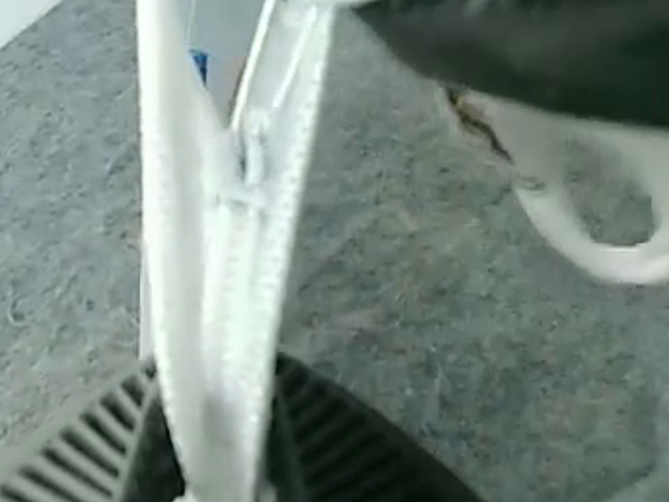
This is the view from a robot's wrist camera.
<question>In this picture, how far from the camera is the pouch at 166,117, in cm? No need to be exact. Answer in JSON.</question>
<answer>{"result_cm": 11}</answer>
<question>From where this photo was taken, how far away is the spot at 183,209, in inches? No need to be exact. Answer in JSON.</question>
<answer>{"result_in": 4}</answer>
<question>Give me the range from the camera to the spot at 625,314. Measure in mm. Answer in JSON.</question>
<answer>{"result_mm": 245}</answer>
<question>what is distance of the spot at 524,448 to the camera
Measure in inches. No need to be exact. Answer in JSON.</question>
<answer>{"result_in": 9}</answer>
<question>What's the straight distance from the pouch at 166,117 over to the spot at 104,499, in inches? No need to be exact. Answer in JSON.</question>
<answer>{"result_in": 2}</answer>
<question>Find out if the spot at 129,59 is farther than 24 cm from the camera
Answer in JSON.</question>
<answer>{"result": true}</answer>
